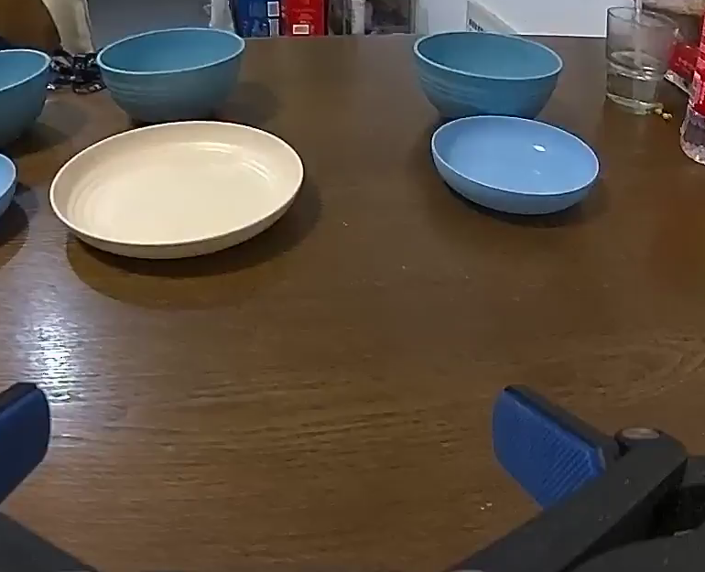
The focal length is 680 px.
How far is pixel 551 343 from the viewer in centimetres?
42.2

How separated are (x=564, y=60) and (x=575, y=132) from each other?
0.251 metres

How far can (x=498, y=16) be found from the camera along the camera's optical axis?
1641 millimetres

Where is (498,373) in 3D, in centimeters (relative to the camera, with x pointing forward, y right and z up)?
(40.1, 8.8, -5.3)

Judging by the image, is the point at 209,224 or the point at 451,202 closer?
the point at 209,224

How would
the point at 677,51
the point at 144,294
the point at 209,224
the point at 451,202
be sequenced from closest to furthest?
the point at 144,294
the point at 209,224
the point at 451,202
the point at 677,51

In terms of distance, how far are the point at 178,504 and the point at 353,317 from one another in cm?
17.3

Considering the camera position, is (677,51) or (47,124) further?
(677,51)

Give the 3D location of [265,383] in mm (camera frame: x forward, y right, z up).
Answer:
(387, -49, -56)

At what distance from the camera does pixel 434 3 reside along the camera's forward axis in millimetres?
2114

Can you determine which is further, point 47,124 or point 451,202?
point 47,124

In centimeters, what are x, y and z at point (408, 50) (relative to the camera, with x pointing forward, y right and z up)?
(87.3, 8.0, 31.3)

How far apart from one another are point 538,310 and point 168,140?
1.176 ft

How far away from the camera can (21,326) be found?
0.413 m

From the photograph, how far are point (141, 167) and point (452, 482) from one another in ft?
1.287

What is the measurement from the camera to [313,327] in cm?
42.8

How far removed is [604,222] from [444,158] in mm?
151

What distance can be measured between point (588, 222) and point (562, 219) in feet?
0.074

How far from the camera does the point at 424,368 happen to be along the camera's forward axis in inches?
15.86

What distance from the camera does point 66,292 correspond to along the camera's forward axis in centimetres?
44.5

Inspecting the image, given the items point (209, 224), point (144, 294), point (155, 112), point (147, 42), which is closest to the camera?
point (144, 294)

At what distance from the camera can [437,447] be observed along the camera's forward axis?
0.354m

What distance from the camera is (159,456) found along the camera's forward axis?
340 mm
